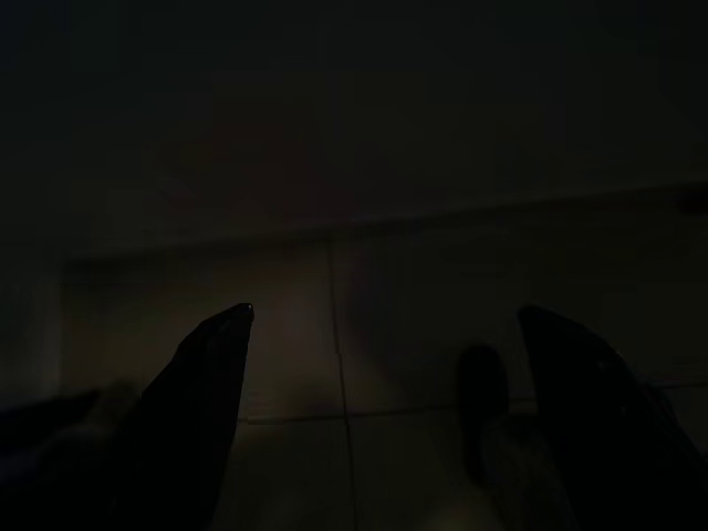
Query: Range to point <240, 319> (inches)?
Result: 3.9
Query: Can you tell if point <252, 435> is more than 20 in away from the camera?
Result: yep
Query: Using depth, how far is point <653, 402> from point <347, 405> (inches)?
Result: 23.5
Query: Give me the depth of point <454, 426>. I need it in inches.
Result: 24.4
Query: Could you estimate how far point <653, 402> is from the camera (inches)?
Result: 2.7
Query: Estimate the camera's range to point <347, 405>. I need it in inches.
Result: 25.0
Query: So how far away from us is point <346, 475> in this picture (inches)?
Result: 24.6
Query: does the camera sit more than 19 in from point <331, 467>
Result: yep
